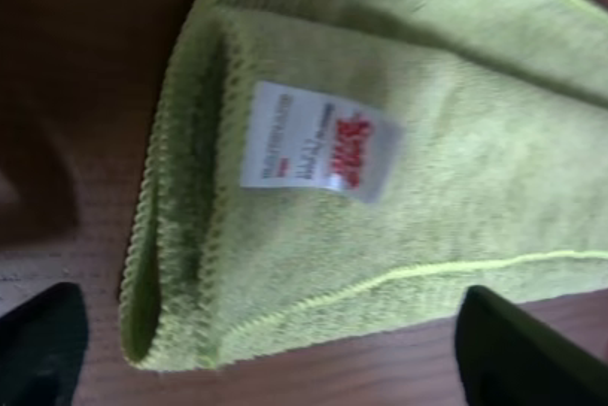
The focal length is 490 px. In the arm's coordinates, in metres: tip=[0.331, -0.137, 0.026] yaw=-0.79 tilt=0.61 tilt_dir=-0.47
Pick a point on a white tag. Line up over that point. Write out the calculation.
White tag: pixel (321, 139)
Going straight down, the gripper lands at: (238, 287)
Offset right in the picture ≈ 0.024 m
Offset up in the picture ≈ 0.028 m
Picture right, in the arm's axes = (cos(yaw), sin(yaw)) = (cos(-0.79), sin(-0.79)) = (0.704, -0.710)
Picture up, in the arm's axes = (-sin(yaw), cos(yaw)) = (0.710, 0.704)
Move = offset right × picture right + offset up × picture up = 0.024 × (0.704, -0.710) + 0.028 × (0.710, 0.704) = (0.037, 0.003) m
Goal = tip + move = (0.331, -0.137) + (0.037, 0.003) = (0.368, -0.134) m
Distance to move = √(0.037² + 0.003²) = 0.037 m
Lined up to begin with (within 0.02 m)? 0.037 ≥ 0.02, so no
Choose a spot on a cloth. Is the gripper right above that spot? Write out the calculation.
Cloth: pixel (374, 3)
Going straight down, the gripper lands at: (238, 287)
Offset right in the picture ≈ 0.057 m
Offset up in the picture ≈ 0.058 m
Picture right, in the arm's axes = (cos(yaw), sin(yaw)) = (cos(-0.79), sin(-0.79)) = (0.704, -0.710)
Picture up, in the arm's axes = (-sin(yaw), cos(yaw)) = (0.710, 0.704)
Move = offset right × picture right + offset up × picture up = 0.057 × (0.704, -0.710) + 0.058 × (0.710, 0.704) = (0.081, 0.000) m
Goal = tip + move = (0.331, -0.137) + (0.081, 0.000) = (0.412, -0.137) m
Distance to move = √(0.081² + 0.000²) = 0.081 m
Lined up (within 0.02 m)? 0.081 ≥ 0.02, so no
